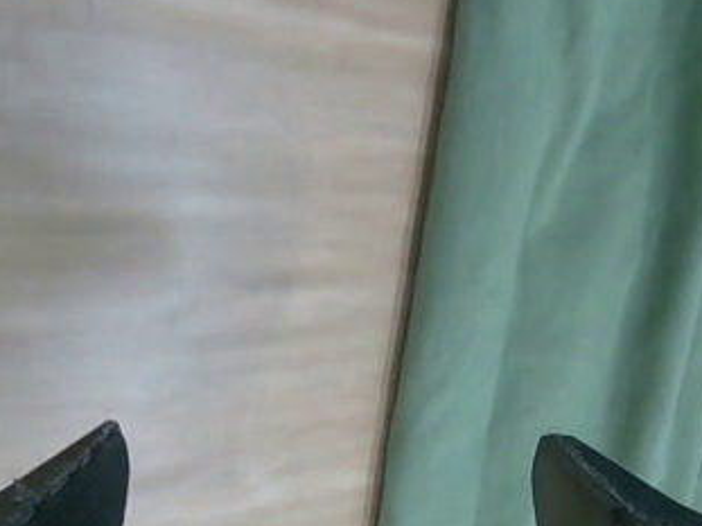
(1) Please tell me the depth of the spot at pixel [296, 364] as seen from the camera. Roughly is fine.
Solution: I'd estimate 8 in.
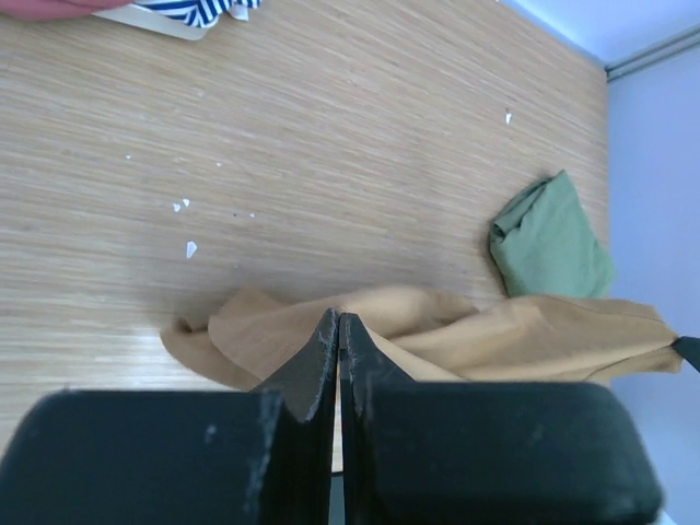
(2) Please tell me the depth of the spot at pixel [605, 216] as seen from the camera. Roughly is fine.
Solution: I'd estimate 32 in.
